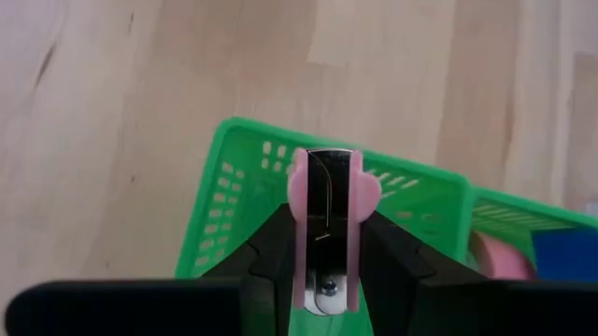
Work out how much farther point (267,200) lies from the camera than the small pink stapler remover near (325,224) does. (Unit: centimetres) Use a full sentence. The depth gap between the small pink stapler remover near (325,224) and the farther point (267,200) is 8.7 cm.
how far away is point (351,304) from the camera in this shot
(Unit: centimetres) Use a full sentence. Along the camera's viewing axis, point (351,304) is 9.0 cm out.
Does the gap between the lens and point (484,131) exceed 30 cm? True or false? False
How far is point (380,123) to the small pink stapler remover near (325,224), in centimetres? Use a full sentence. Between point (380,123) and the small pink stapler remover near (325,224), the distance is 12.1 cm.
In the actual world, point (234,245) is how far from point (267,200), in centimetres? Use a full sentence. As the crow flies, point (234,245) to point (267,200) is 3.1 cm.
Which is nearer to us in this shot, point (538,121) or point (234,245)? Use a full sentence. Looking at point (538,121) and point (234,245), what sits nearer the lens is point (234,245).
